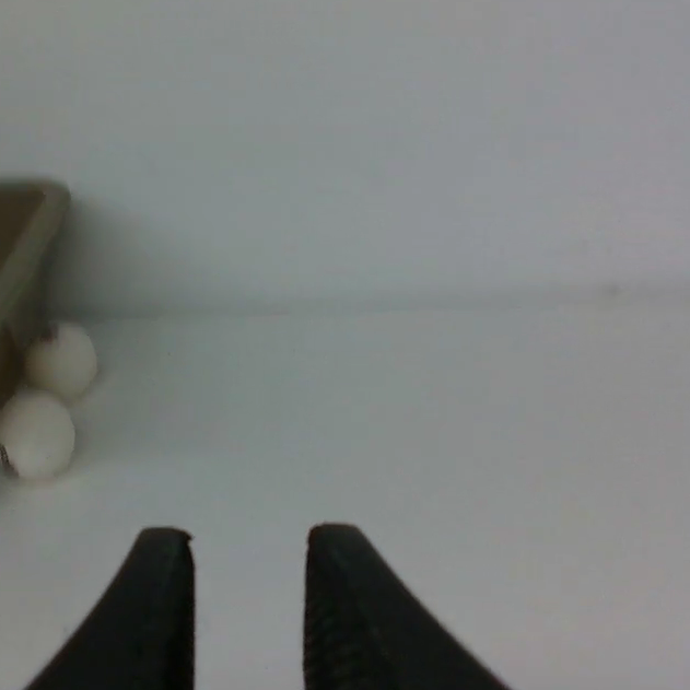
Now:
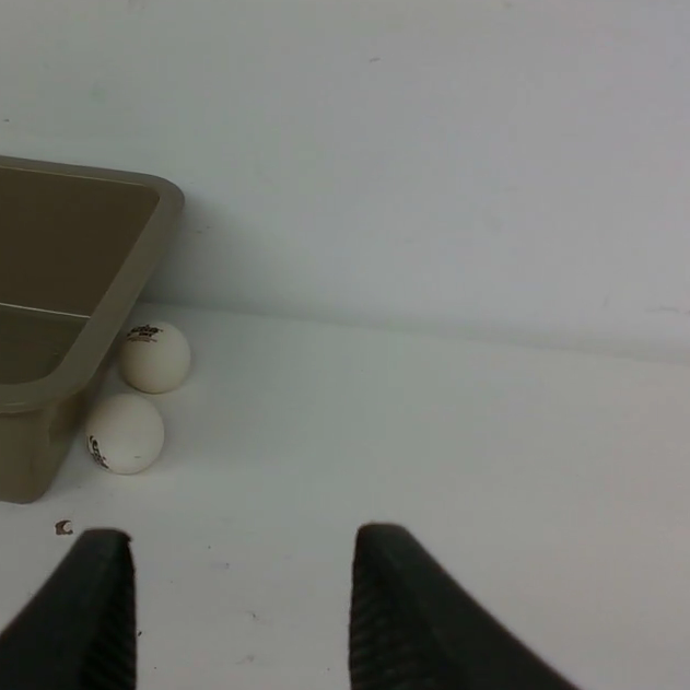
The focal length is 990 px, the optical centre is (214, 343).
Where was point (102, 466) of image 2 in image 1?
[13, 475]
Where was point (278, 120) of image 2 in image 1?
[155, 111]
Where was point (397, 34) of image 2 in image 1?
[258, 7]
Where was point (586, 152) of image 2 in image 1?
[460, 101]
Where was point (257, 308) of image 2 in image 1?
[166, 310]
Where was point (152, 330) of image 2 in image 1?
[54, 333]
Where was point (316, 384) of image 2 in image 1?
[231, 368]
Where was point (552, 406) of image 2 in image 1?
[468, 355]
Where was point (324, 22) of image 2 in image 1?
[184, 4]
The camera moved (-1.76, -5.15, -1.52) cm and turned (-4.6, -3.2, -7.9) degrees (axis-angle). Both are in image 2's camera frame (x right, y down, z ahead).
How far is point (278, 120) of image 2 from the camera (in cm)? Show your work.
Same point in image 1: (155, 111)
Lens distortion: small
Without the rotation = (155, 111) rotated by (4.6, 3.2, 7.9) degrees = (248, 24)
Shift in y = 24 - 120 = -96 px
Pixels from centre = 24 - 343 = -319 px
Depth = (focal length * move down - pixels from centre * move ahead) / shift = (990 * (-5.15) - (-319) * (-1.52)) / (-96) = (-5098.5 - 484.88) / (-96) = -5583.38 / (-96) = 58.2 cm
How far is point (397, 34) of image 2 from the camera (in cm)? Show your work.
Same point in image 1: (258, 7)
Lens distortion: small
Without the rotation = (258, 7) rotated by (4.6, 3.2, 7.9) degrees = (369, -73)
Shift in y = -73 - 34 = -107 px
Pixels from centre = -73 - 343 = -416 px
Depth = (focal length * move down - pixels from centre * move ahead) / shift = (990 * (-5.15) - (-416) * (-1.52)) / (-107) = (-5098.5 - 632.32) / (-107) = -5730.82 / (-107) = 53.6 cm
